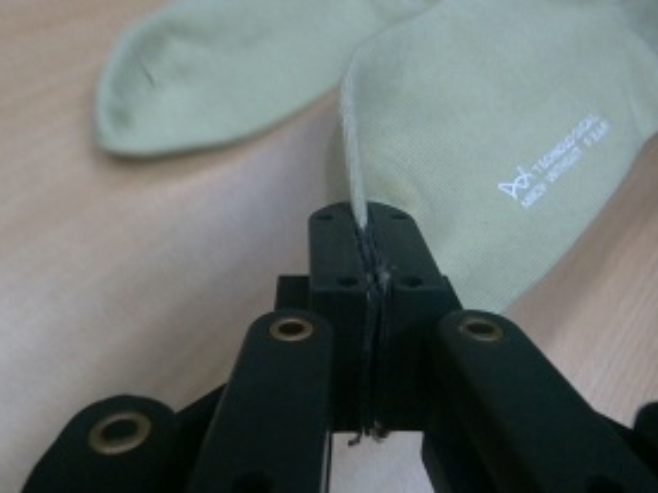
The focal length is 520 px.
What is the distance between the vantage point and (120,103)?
0.595 feet

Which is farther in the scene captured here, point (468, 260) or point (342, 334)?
point (468, 260)

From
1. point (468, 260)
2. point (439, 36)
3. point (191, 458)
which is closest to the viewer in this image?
point (191, 458)

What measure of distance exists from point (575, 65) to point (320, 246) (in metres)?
0.119

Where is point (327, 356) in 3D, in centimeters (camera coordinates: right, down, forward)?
(0.0, 1.4, 6.9)

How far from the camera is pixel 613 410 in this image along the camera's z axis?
0.170m

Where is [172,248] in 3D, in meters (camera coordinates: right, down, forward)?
(-0.049, 0.001, 0.161)

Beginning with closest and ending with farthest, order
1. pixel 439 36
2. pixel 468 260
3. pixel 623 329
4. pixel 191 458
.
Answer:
pixel 191 458, pixel 468 260, pixel 439 36, pixel 623 329

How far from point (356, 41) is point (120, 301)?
15.1 centimetres

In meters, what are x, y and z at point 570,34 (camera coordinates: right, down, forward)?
(0.077, -0.068, 0.165)

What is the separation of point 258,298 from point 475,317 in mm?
93

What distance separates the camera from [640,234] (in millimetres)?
212

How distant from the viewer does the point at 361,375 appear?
3.28 inches

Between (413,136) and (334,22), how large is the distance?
0.121m

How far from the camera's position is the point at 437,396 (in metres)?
0.078

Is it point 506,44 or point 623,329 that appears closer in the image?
point 506,44

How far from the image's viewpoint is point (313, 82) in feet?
0.687

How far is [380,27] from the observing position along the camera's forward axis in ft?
0.773

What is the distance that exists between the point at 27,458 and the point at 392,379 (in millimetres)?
100

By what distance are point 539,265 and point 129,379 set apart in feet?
0.371

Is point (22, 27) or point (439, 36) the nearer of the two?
point (439, 36)

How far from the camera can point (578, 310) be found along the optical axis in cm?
18.6

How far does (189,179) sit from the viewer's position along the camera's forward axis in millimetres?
174
